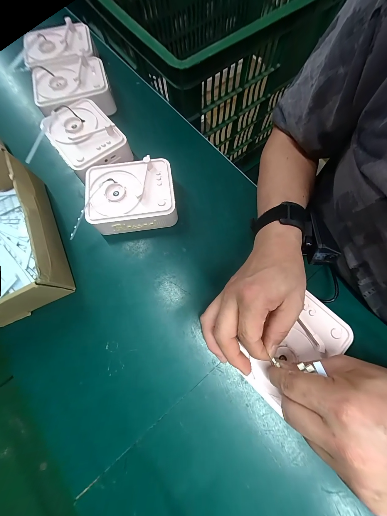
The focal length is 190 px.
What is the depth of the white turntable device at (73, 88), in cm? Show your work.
Endpoints: (33, 88), (110, 88)
Physical size: about 14.3 cm
Size in the image = 110 - 33 = 77 px
Distance from the camera = focal length * physical size / size in the image = 190 * 14.3 / 77 = 35.3 cm
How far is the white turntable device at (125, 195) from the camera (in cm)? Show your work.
Endpoints: (85, 197), (175, 197)
Physical size: about 13.7 cm
Size in the image = 175 - 85 = 90 px
Distance from the camera = focal length * physical size / size in the image = 190 * 13.7 / 90 = 28.9 cm
